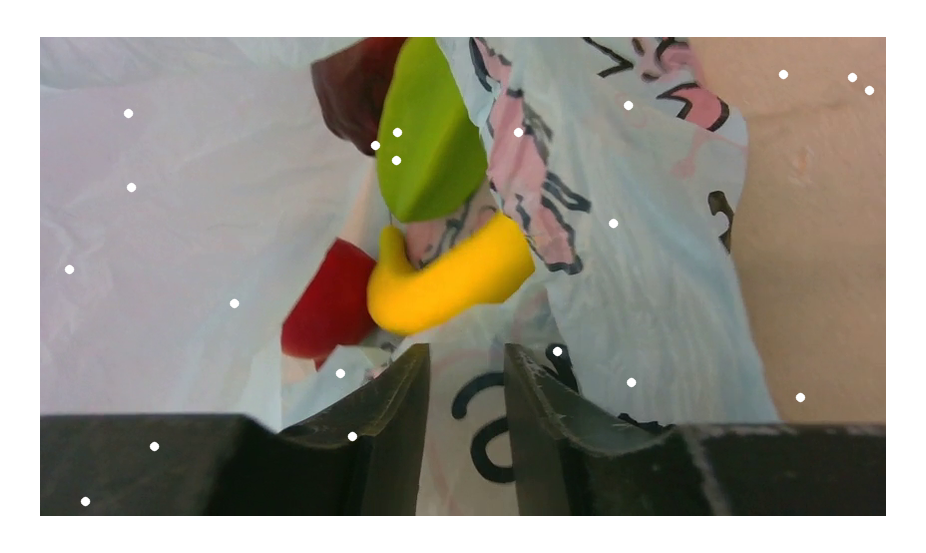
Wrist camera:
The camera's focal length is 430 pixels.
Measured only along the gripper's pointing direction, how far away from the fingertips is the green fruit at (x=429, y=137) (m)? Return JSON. {"result_m": 0.09}
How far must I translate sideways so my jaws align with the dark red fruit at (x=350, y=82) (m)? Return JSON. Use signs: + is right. {"right_m": -0.06}
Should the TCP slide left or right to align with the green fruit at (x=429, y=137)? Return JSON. {"result": "left"}
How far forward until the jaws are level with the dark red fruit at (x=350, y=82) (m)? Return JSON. {"result_m": 0.14}
